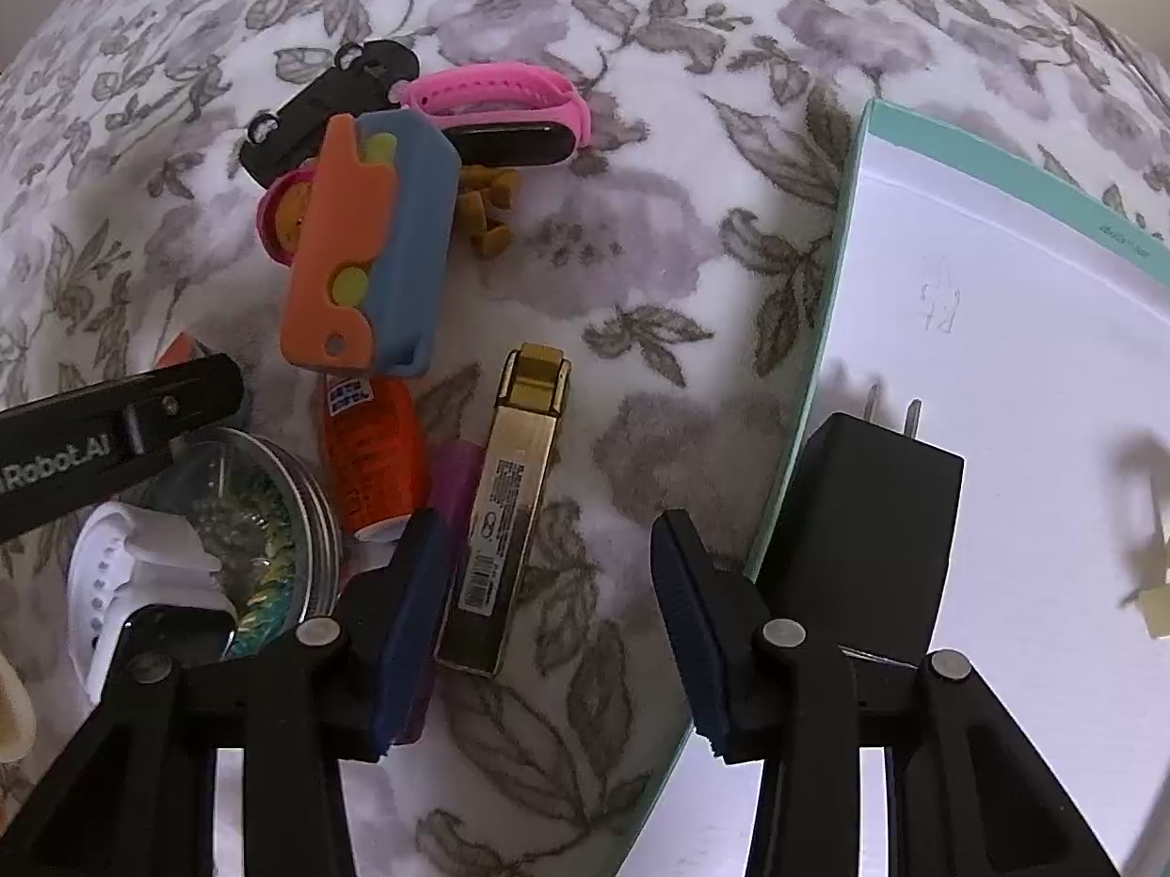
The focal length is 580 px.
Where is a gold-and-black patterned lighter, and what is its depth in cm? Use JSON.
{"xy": [532, 389], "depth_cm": 14.0}
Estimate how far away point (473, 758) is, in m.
0.128
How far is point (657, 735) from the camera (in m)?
0.124
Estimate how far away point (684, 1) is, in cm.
20.4
